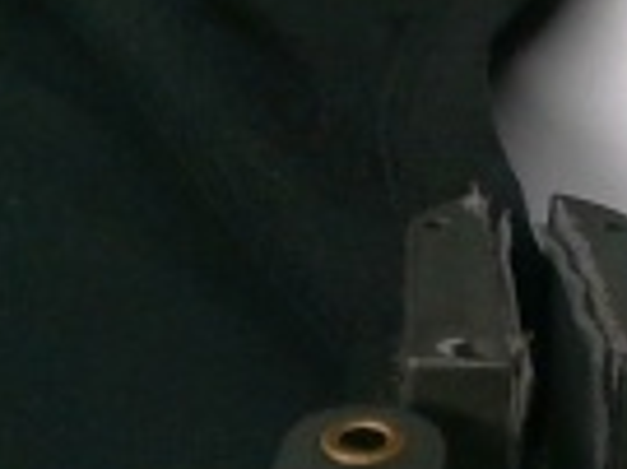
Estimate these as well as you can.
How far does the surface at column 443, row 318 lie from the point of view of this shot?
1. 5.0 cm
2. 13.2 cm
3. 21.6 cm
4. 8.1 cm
4.
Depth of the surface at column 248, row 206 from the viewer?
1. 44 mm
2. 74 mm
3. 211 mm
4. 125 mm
3.
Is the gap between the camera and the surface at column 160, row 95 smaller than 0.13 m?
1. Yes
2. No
2.
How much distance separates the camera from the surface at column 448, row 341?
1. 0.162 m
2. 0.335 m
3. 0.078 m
3.
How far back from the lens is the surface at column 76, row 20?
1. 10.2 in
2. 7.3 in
1.
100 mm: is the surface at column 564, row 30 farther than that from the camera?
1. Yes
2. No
1.
